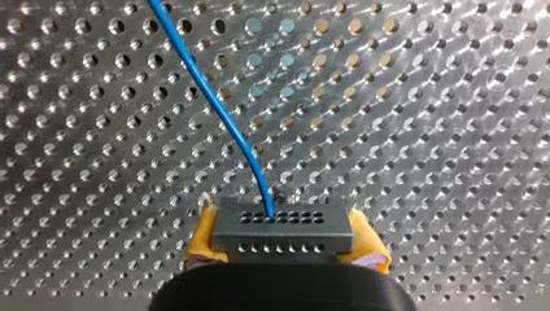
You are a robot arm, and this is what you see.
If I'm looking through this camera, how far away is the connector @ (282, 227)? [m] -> 0.11 m
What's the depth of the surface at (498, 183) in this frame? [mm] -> 274 mm
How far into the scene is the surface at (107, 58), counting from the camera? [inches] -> 9 in
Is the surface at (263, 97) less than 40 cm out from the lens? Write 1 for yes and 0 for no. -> 1
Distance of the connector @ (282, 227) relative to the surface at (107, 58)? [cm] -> 19 cm
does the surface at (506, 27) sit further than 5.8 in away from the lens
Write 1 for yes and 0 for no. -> 1
